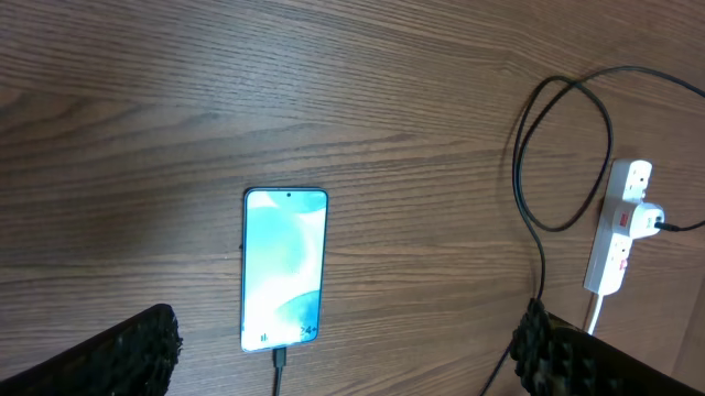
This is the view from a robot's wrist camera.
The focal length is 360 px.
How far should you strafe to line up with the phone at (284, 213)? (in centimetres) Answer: About 6.0 centimetres to the left.
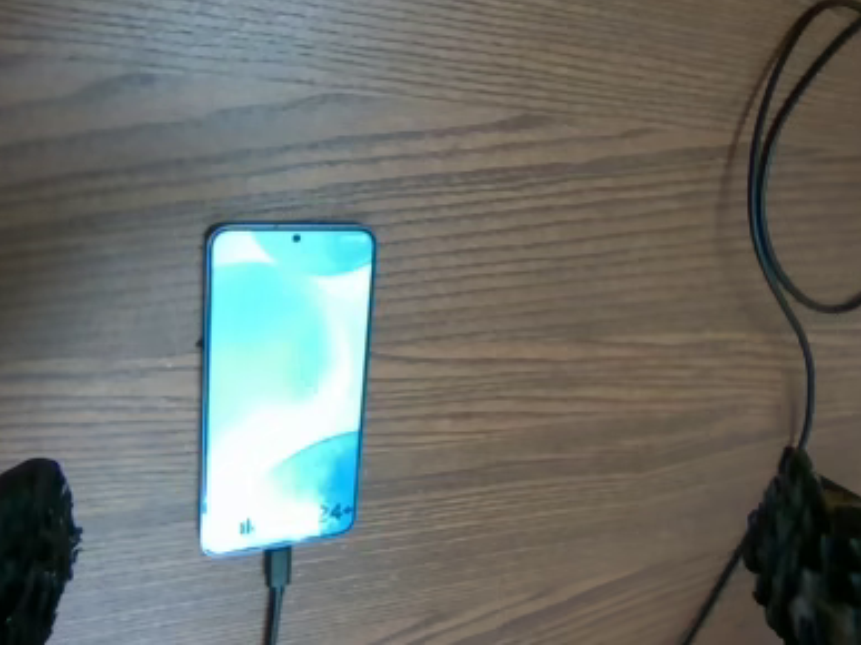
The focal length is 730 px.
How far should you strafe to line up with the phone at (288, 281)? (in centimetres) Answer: About 6.1 centimetres to the left.
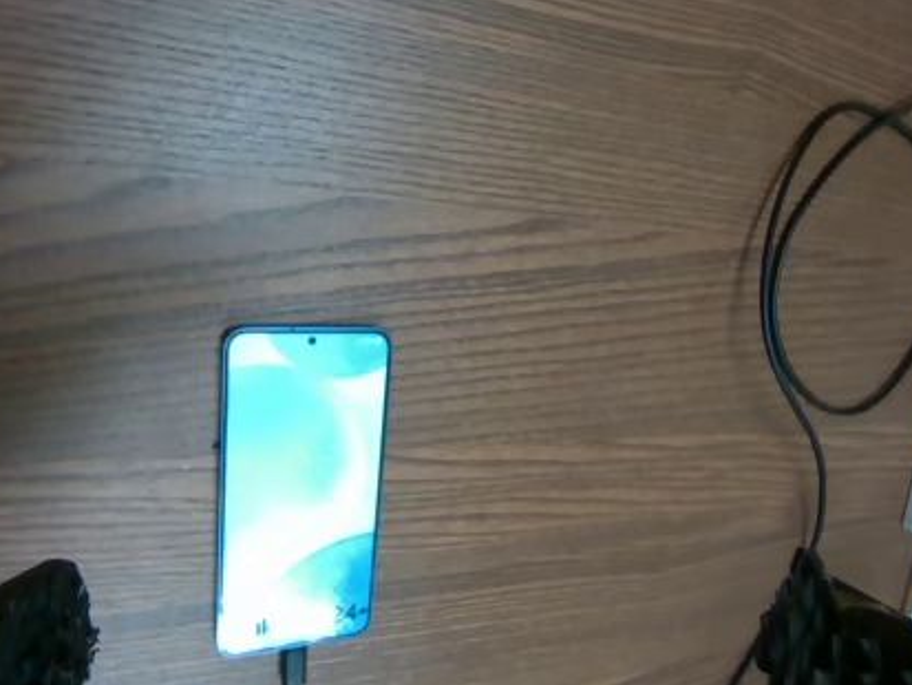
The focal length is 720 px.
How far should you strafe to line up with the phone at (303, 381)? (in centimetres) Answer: About 6.1 centimetres to the left.
